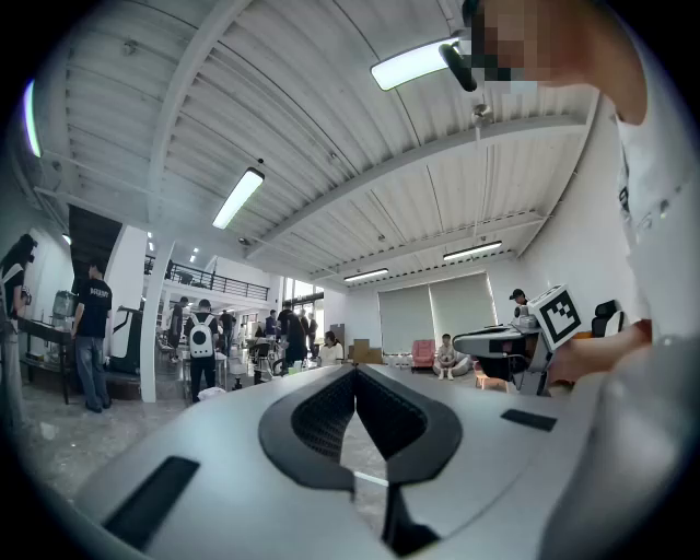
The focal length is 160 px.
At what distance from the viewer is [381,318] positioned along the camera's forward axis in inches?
210.84

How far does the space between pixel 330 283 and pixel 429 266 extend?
2954 mm

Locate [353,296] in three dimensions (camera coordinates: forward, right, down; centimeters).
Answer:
(589.8, 7.2, 52.8)

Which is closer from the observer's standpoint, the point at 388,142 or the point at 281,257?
the point at 388,142

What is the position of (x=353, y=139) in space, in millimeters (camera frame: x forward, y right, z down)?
(1262, 19, -1340)

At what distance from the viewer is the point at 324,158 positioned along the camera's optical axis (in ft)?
4.716

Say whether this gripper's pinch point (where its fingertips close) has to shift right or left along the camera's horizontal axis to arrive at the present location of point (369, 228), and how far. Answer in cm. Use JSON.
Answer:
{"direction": "right", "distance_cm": 28.1}

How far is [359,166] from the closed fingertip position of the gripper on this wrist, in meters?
1.952

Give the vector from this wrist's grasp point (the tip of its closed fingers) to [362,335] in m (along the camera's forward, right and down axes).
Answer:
(5.300, 0.354, 1.734)

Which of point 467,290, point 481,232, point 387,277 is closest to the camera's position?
point 481,232

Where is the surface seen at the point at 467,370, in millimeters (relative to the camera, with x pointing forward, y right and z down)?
(3121, 2695, 2053)

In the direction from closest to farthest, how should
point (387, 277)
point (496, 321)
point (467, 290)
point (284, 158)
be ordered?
point (284, 158) → point (496, 321) → point (467, 290) → point (387, 277)

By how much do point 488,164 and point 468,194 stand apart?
51.7 cm

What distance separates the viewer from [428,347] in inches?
164.10

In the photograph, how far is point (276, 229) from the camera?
96.37 inches

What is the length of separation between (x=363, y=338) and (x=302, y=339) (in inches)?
118.63

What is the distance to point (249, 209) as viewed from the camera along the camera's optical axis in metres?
2.039

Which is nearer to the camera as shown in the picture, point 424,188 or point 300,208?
point 424,188

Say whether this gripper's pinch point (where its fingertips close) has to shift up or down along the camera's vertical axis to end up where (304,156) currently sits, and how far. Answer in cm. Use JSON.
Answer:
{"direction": "up", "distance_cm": 132.9}

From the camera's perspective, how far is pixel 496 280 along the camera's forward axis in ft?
12.166

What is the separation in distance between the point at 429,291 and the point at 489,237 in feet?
7.628

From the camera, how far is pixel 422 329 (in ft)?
15.050

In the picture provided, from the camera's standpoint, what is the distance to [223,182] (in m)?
1.510

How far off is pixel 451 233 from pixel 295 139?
2.862 m

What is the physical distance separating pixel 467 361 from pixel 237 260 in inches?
217.93

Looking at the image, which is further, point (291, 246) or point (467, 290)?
point (467, 290)

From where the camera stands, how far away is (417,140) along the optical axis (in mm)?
1238
